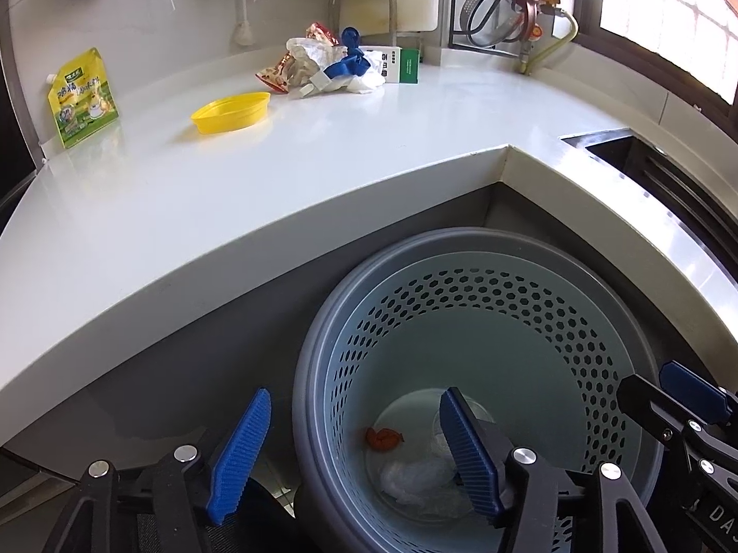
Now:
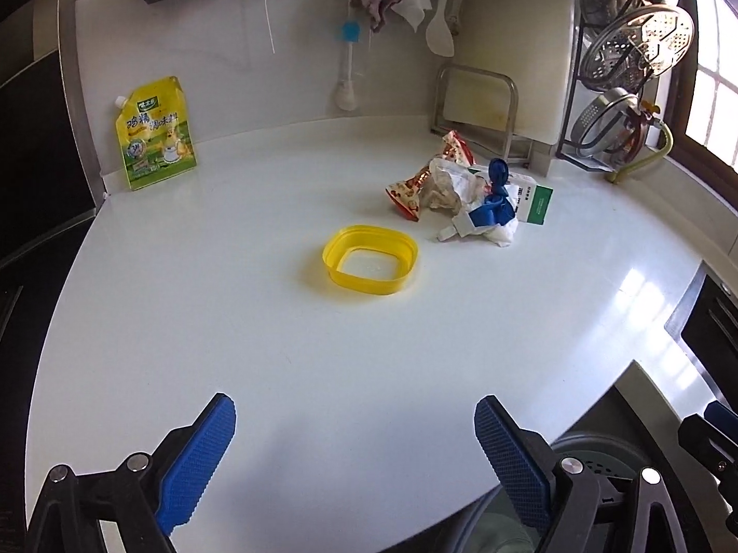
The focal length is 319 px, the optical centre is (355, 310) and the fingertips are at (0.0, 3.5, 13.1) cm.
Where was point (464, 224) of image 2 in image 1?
[320, 80]
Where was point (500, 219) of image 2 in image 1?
[356, 71]
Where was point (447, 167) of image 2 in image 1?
[301, 42]
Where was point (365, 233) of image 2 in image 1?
[229, 99]
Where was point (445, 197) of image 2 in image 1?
[308, 69]
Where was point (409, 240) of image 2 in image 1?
[263, 94]
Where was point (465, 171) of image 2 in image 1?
[321, 45]
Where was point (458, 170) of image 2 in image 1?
[312, 44]
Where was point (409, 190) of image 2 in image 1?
[275, 70]
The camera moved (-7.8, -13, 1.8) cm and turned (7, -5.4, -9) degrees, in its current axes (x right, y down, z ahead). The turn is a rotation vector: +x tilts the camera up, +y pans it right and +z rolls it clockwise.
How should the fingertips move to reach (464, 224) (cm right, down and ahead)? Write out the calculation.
In image 1: (320, 80)
Lens distortion: too large to triangulate
Depth ≈ 28.4 cm
Right of the camera ≈ 10.4 cm
Down from the camera ≈ -8.2 cm
Offset = (right, down, depth) - fingertips = (10.4, -8.2, 28.4) - (0.0, 3.5, 13.1) = (10.4, -11.7, 15.3) cm
Between the fingers? no
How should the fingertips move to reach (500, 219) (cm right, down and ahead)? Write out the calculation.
In image 1: (356, 71)
Lens distortion: too large to triangulate
Depth ≈ 28.4 cm
Right of the camera ≈ 14.4 cm
Down from the camera ≈ -9.0 cm
Offset = (right, down, depth) - fingertips = (14.4, -9.0, 28.4) - (0.0, 3.5, 13.1) = (14.4, -12.5, 15.3) cm
Between the fingers? no
